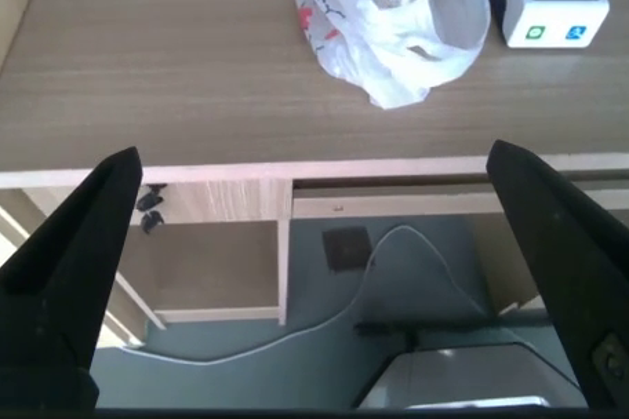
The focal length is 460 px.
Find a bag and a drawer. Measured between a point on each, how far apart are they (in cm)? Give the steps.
Bag: at (400, 48), depth ≈ 37.3 cm
Drawer: at (253, 199), depth ≈ 51.0 cm
Difference in the image plane ≈ 17.7 cm
Depth difference = 51.0 − 37.3 = 13.7 cm
Straight-line distance = √(difference in the image plane² + depth difference²) = √(17.7² + 13.7²) = 22.4 cm
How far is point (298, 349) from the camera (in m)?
1.011
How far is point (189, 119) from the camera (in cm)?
45.8
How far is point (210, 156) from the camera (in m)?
0.432
